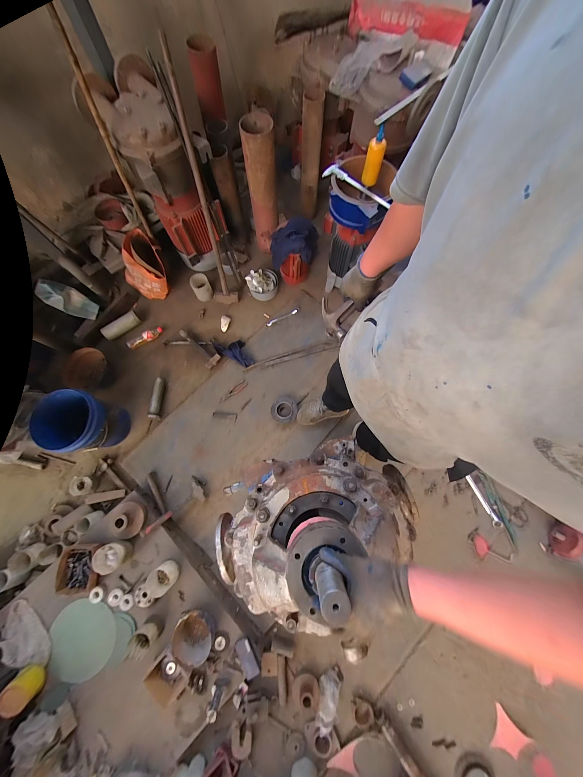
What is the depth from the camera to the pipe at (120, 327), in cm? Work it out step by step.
Edges: (103, 336), (137, 316)
Actual size across the line of sight ≈ 24.3 cm
Apparent size = √((137 - 103)² + (336 - 316)²) = 39 px
Focal length ≈ 250 px
Distance from the camera = focal length × actual size / apparent size = 250 × 24.3 / 39 = 155.8 cm
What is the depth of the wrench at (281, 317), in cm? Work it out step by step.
Edges: (265, 325), (299, 309)
Actual size across the line of sight ≈ 24.5 cm
Apparent size = √((299 - 265)² + (325 - 309)²) = 38 px
Distance from the camera = focal length × actual size / apparent size = 250 × 24.5 / 38 = 161.2 cm
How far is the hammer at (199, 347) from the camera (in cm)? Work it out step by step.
Edges: (182, 329), (215, 366)
Actual size across the line of sight ≈ 30.3 cm
Apparent size = √((215 - 182)² + (366 - 329)²) = 50 px
Distance from the camera = focal length × actual size / apparent size = 250 × 30.3 / 50 = 151.5 cm
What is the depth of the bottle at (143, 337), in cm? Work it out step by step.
Edges: (126, 345), (163, 330)
Actual size across the line of sight ≈ 24.0 cm
Apparent size = √((163 - 126)² + (345 - 330)²) = 40 px
Distance from the camera = focal length × actual size / apparent size = 250 × 24.0 / 40 = 150.0 cm
